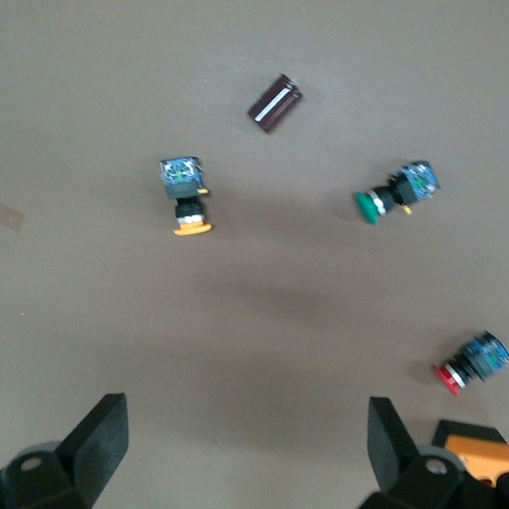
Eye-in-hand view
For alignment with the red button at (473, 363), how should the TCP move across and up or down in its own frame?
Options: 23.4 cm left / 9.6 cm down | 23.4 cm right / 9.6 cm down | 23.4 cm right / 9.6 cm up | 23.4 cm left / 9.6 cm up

23.4 cm right / 9.6 cm down

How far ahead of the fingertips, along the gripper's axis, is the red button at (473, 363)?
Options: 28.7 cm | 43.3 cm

28.7 cm

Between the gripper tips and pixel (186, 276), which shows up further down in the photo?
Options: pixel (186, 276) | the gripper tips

the gripper tips

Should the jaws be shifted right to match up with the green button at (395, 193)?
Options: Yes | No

Yes

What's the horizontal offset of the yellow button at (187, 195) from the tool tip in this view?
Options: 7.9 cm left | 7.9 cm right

7.9 cm left

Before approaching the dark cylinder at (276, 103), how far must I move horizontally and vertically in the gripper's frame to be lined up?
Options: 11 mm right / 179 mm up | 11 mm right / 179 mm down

11 mm right / 179 mm up

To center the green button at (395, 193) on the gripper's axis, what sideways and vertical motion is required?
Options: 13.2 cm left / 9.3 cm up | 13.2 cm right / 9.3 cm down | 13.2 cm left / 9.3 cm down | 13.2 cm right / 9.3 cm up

13.2 cm right / 9.3 cm up

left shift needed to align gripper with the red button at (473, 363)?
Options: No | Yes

No

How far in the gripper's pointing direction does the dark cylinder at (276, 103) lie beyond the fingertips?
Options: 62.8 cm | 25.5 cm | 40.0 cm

25.5 cm

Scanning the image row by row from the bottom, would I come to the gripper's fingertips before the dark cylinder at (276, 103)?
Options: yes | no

yes

